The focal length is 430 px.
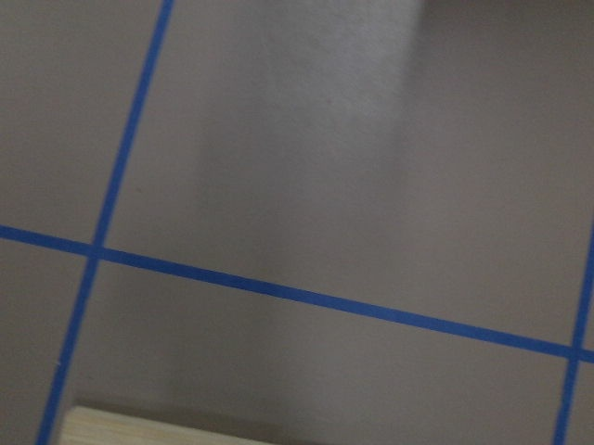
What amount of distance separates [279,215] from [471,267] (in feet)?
0.543

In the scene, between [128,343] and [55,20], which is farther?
[55,20]

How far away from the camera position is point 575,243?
361 mm

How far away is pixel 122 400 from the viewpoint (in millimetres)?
341

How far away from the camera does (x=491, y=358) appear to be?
13.81 inches

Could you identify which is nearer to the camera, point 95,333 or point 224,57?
point 95,333

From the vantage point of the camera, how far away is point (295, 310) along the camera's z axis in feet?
1.150

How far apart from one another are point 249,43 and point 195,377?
28.4 centimetres

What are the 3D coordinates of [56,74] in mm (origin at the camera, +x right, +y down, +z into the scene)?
(-205, -125, 363)

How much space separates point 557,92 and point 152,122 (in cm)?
35.0

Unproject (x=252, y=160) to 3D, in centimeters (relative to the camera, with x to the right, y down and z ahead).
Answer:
(-3.8, -5.1, 36.1)

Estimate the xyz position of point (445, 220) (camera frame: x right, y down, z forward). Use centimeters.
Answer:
(12.3, -0.1, 36.0)

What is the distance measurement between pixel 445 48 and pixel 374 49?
0.062 metres

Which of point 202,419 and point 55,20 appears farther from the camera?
point 55,20

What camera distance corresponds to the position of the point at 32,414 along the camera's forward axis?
0.338 m

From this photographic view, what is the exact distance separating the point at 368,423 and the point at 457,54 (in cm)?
32.0

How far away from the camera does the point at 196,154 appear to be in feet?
1.181

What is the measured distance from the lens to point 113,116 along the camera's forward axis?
36.1 cm

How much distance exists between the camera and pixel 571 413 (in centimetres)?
34.8

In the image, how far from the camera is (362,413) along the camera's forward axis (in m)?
0.345

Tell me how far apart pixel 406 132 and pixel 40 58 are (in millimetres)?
318
